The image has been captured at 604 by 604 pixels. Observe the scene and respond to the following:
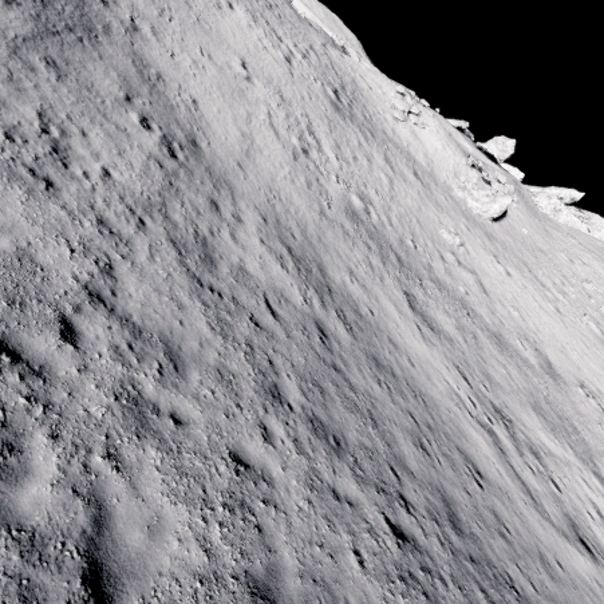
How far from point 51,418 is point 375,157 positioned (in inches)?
1138

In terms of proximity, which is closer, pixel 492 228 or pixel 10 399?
pixel 10 399

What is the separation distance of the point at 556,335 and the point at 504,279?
514cm

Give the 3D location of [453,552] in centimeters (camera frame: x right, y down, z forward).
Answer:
(357, 594, 982)

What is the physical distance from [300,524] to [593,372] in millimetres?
27882

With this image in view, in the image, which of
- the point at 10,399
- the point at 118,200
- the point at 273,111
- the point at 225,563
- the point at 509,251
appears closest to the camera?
the point at 10,399

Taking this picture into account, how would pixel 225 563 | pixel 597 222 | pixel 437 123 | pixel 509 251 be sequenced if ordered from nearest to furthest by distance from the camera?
1. pixel 225 563
2. pixel 509 251
3. pixel 437 123
4. pixel 597 222

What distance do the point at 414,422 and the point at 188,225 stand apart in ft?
29.0

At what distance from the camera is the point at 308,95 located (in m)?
29.1

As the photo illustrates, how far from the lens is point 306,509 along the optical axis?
25.3 feet

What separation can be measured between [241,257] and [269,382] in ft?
14.7

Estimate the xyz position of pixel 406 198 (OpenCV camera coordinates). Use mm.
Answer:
(6902, -6765, 29965)

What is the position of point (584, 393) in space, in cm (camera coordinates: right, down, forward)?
(1628, 537, 2536)

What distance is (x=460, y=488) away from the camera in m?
12.2

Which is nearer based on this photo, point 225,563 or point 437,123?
point 225,563

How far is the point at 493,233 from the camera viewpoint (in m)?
37.3

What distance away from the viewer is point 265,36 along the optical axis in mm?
30080

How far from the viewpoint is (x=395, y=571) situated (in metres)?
8.15

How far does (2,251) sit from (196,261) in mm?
4497

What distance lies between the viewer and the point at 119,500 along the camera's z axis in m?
5.57

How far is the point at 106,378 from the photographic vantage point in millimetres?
6803

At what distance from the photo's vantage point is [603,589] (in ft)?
44.9

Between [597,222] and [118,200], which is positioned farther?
[597,222]
